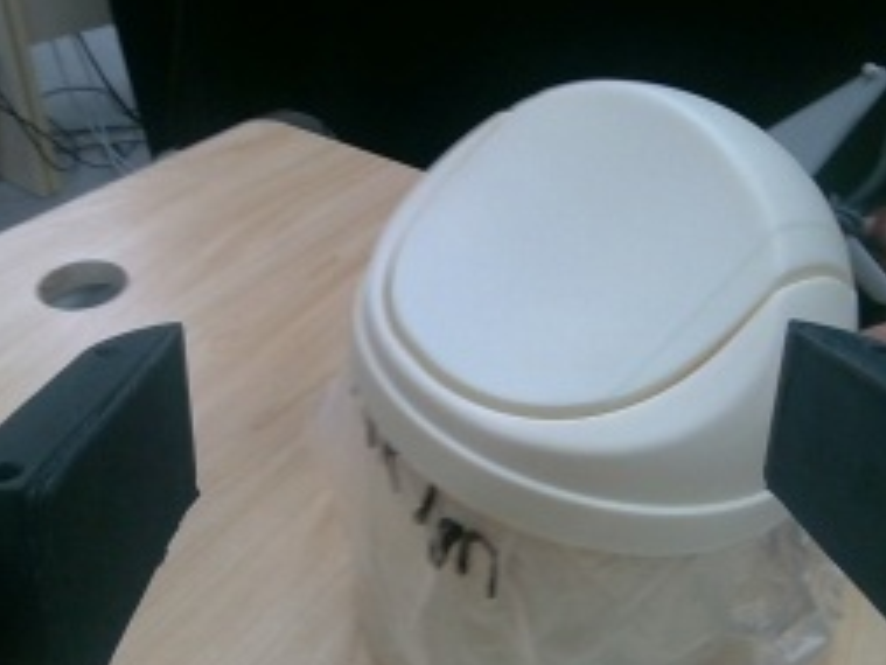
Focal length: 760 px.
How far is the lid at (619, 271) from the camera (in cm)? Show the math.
True size ~ 10.6 cm
Edges: (523, 525), (687, 96)
Apparent size = sqrt((687 - 523)**2 + (525 - 96)**2) = 459 px
Distance from the camera = focal length * true size / apparent size = 760 * 10.6 / 459 = 17.6 cm
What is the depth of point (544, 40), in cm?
107.8
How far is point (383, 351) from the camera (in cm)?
19.0
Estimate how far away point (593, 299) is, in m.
0.173
